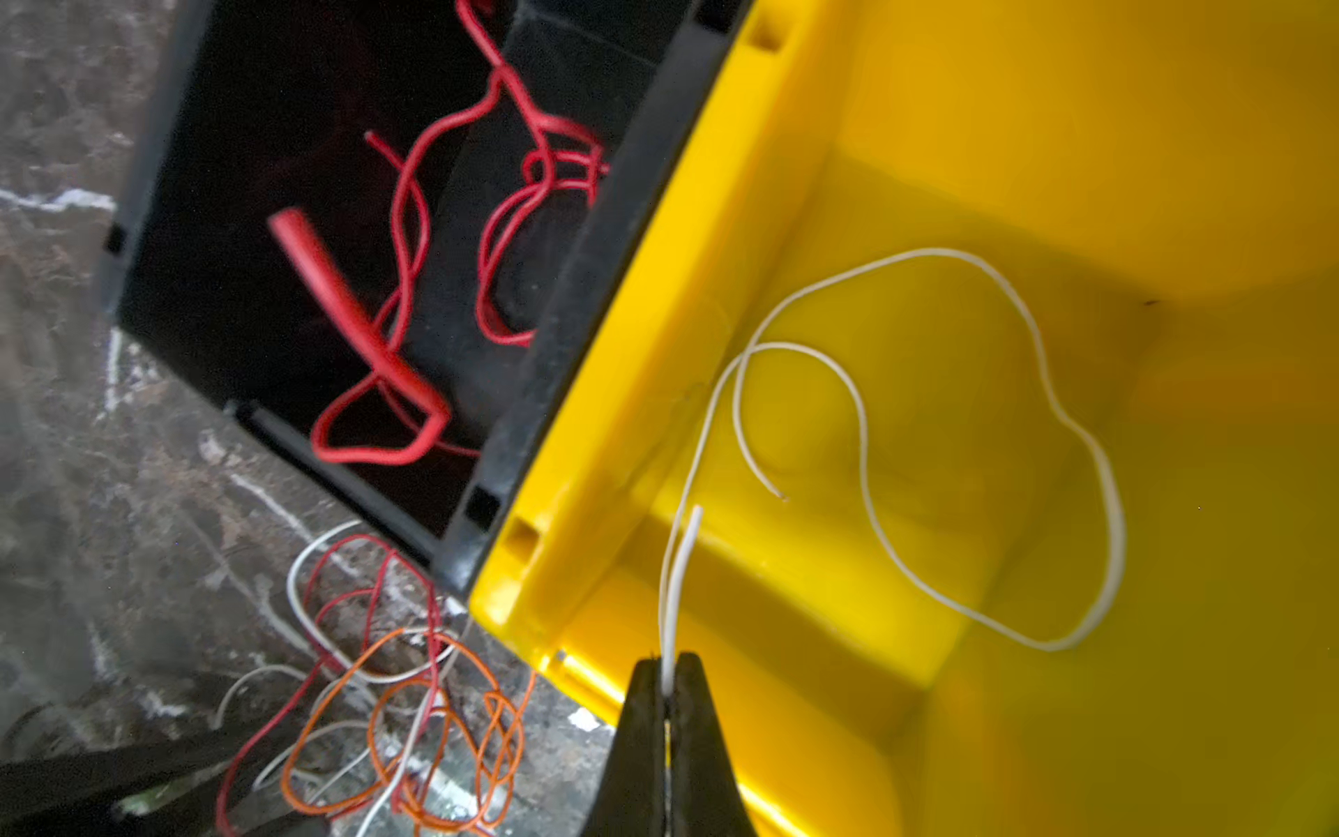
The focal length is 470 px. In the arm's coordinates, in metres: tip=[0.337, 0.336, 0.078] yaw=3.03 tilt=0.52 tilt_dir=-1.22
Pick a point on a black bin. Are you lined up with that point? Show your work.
Black bin: at (580, 305)
Going straight down, the gripper lands at: (715, 582)
Gap right in the picture ≈ -0.013 m
Gap up in the picture ≈ 0.069 m
Picture right, in the arm's axes = (cos(yaw), sin(yaw)) = (cos(3.03), sin(3.03)) = (-0.994, 0.111)
Picture up, in the arm's axes = (-sin(yaw), cos(yaw)) = (-0.111, -0.994)
Move = gap right × picture right + gap up × picture up = -0.013 × (-0.994, 0.111) + 0.069 × (-0.111, -0.994) = (0.005, -0.070) m
Target = tip + move = (0.337, 0.336) + (0.005, -0.070) = (0.342, 0.266) m
Distance to move = √(0.005² + (-0.070)²) = 0.070 m
Lined up (within 0.02 m)? 0.070 ≥ 0.02, so no
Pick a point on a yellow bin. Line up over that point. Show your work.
Yellow bin: at (942, 144)
Going straight down, the gripper lands at: (715, 582)
Gap right in the picture ≈ 0.058 m
Gap up in the picture ≈ 0.113 m
Picture right, in the arm's axes = (cos(yaw), sin(yaw)) = (cos(3.03), sin(3.03)) = (-0.994, 0.111)
Picture up, in the arm's axes = (-sin(yaw), cos(yaw)) = (-0.111, -0.994)
Move = gap right × picture right + gap up × picture up = 0.058 × (-0.994, 0.111) + 0.113 × (-0.111, -0.994) = (-0.070, -0.106) m
Target = tip + move = (0.337, 0.336) + (-0.070, -0.106) = (0.267, 0.230) m
Distance to move = √((-0.070)² + (-0.106)²) = 0.127 m
Already lined up (within 0.02 m)? 0.127 ≥ 0.02, so no
